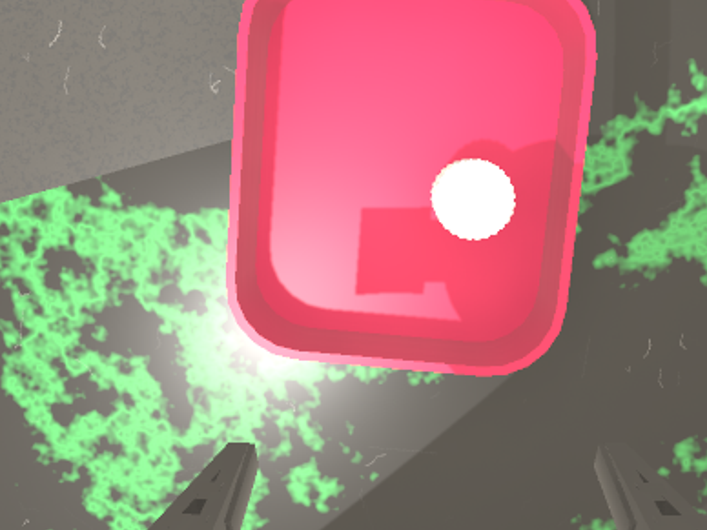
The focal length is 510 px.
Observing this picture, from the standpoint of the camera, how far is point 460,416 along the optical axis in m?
0.187

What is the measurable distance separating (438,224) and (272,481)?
0.112 meters

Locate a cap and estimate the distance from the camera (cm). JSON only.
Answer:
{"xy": [472, 199], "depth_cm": 14.9}

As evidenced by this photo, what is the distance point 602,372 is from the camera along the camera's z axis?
17.8 centimetres

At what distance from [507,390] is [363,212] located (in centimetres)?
8.2

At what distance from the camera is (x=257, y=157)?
0.167m

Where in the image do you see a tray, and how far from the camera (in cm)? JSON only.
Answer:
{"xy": [374, 146], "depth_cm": 16.7}

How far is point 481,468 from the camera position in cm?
19.1

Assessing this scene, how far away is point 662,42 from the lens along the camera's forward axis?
0.152m

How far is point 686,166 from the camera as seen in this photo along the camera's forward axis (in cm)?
16.0

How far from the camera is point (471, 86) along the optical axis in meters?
0.159

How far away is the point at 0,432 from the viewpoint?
20.6 centimetres

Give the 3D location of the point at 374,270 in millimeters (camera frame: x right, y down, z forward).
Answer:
(8, 1, 176)

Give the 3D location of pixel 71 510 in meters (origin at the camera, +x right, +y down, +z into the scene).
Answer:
(-0.102, 0.089, 0.210)
